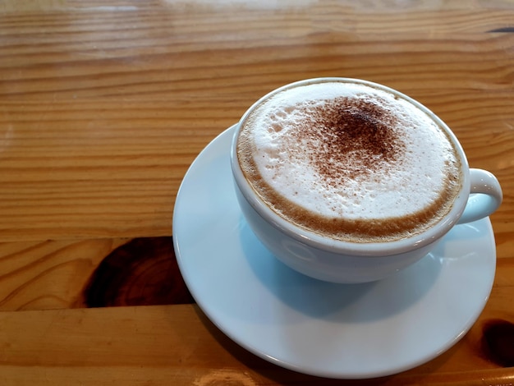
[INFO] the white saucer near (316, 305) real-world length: 0.146 m
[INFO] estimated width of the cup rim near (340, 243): 0.103 m
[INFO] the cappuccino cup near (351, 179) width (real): 0.095 m
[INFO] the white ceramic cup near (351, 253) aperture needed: 0.113 m
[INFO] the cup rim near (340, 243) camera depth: 0.285 m
